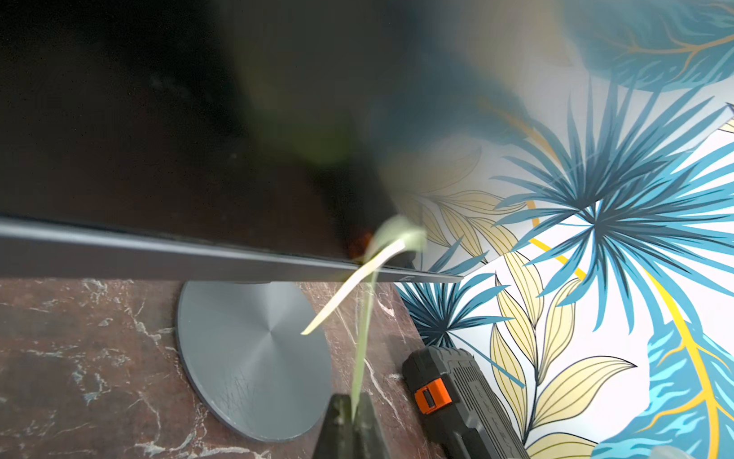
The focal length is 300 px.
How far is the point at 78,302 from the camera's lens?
203mm

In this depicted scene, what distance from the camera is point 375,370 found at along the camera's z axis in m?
0.485

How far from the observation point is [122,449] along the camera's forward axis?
17.9 centimetres

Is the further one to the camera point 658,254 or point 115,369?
point 658,254

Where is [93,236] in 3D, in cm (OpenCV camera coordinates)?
(-5.6, 0.1, 5.8)

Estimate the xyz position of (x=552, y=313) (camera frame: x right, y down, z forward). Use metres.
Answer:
(0.408, 0.174, 0.694)

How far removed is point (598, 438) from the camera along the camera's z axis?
60.1cm

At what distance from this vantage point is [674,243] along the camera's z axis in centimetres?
62.8

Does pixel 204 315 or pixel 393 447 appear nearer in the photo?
pixel 204 315

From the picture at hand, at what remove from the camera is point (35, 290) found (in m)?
0.186

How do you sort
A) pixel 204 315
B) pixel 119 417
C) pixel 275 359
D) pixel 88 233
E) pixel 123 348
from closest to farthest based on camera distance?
pixel 88 233
pixel 119 417
pixel 123 348
pixel 204 315
pixel 275 359

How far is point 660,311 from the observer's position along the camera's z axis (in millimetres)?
609

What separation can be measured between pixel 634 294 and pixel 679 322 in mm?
73

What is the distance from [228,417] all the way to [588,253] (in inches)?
29.74

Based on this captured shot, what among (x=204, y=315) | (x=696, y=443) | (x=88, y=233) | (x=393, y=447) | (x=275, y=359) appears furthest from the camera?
(x=696, y=443)

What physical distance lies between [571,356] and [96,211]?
80.7cm

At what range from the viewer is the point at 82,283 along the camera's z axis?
21.2cm

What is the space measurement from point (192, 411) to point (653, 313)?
30.97 inches

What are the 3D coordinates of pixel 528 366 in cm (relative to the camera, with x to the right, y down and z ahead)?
(35.4, 28.4, 68.8)

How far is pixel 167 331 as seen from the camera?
0.800ft

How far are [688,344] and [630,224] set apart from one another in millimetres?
226

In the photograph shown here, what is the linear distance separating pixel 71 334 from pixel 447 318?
0.753m

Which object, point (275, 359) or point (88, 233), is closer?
point (88, 233)
